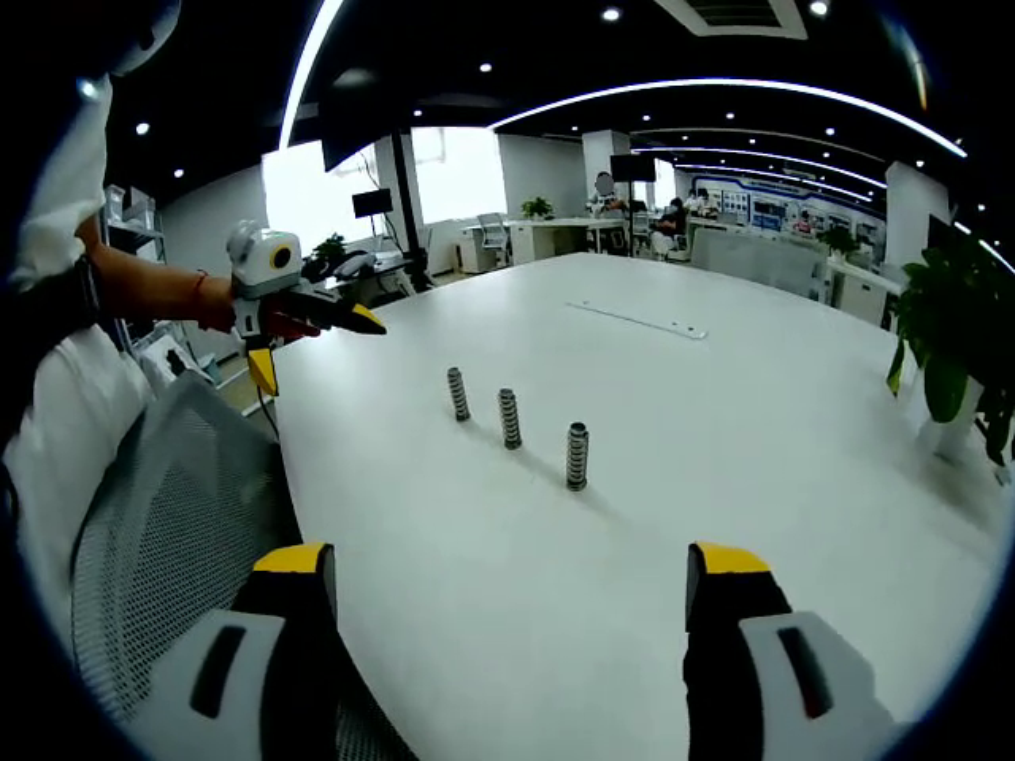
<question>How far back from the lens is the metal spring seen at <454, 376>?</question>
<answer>12.8 inches</answer>
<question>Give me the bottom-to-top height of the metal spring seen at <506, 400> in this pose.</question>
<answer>2.2 inches</answer>
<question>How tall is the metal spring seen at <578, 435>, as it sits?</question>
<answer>2.2 inches</answer>
